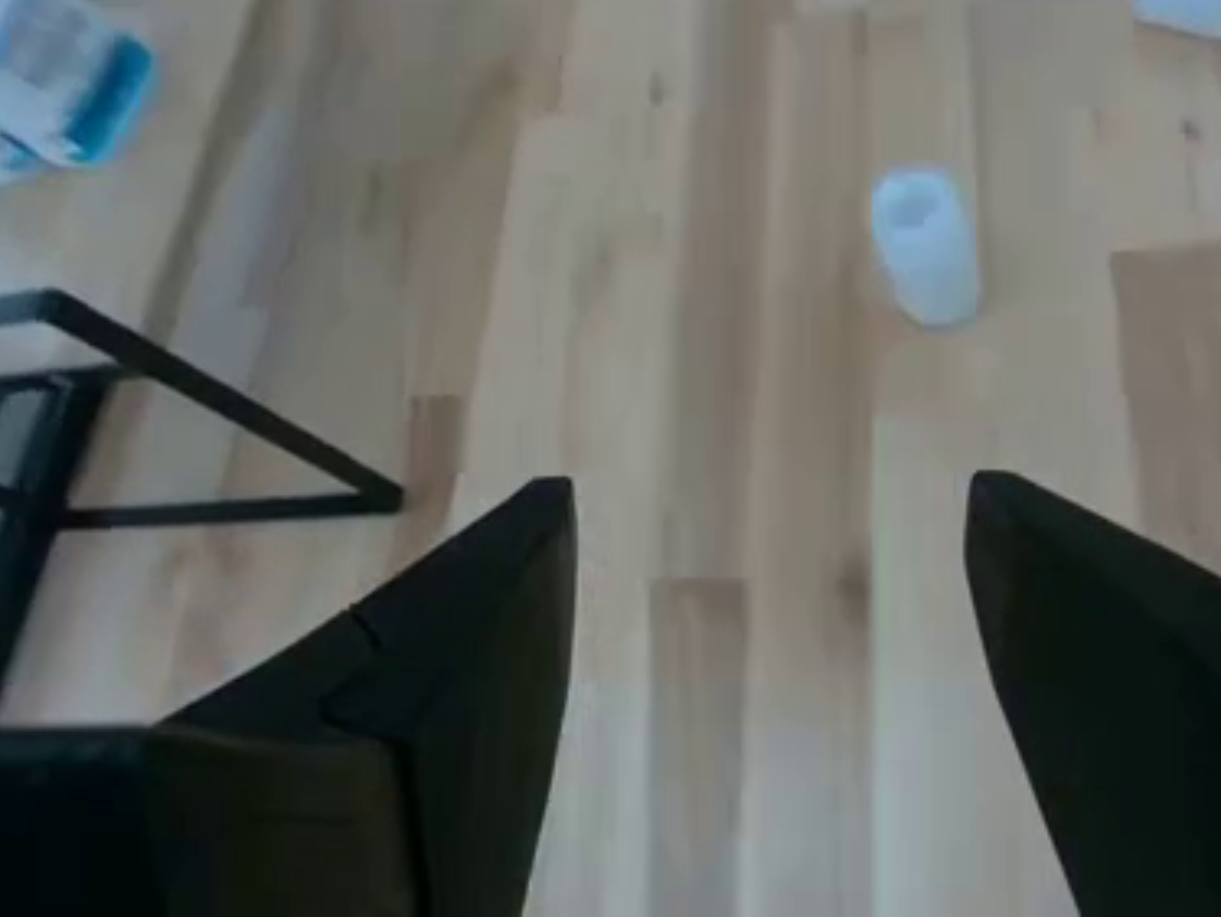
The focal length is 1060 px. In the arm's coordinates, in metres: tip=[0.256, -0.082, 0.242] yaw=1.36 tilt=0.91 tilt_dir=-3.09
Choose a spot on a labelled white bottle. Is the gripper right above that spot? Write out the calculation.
Labelled white bottle: pixel (928, 249)
Spot straight below the gripper: (983, 804)
Gap right in the picture ≈ 0.010 m, after correcting for the viewing angle (in raw pixels, the point is left of the landing spot)
Gap up in the picture ≈ 0.165 m
Picture right, in the arm's axes = (cos(yaw), sin(yaw)) = (cos(1.36), sin(1.36)) = (0.209, 0.978)
Picture up, in the arm's axes = (-sin(yaw), cos(yaw)) = (-0.978, 0.209)
Move = gap right × picture right + gap up × picture up = 0.010 × (0.209, 0.978) + 0.165 × (-0.978, 0.209) = (-0.159, 0.044) m
New position = tip + move = (0.256, -0.082) + (-0.159, 0.044) = (0.097, -0.038) m
Distance to move = √((-0.159)² + 0.044²) = 0.165 m
Lined up (within 0.02 m)? 0.165 ≥ 0.02, so no
